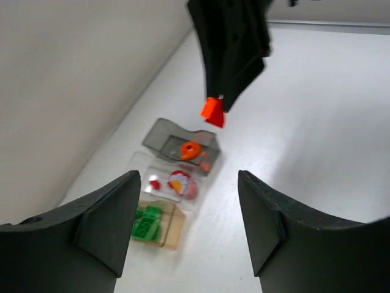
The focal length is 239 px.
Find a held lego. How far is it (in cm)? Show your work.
Pixel: (213, 112)
Endpoints: (212, 123), (214, 97)
Apparent size = √((214 - 212)² + (123 - 97)²) = 26 px
Physical size ≈ 3.1 cm
Depth = focal length · physical size / apparent size = 239 · 3.1 / 26 = 28.5 cm
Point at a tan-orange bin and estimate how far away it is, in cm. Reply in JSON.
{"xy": [172, 229], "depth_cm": 48.3}
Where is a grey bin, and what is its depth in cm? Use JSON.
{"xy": [163, 135], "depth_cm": 59.6}
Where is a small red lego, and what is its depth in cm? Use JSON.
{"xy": [155, 183], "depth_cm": 53.3}
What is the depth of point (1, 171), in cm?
50.4
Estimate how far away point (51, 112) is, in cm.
55.2
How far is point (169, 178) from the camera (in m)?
0.508
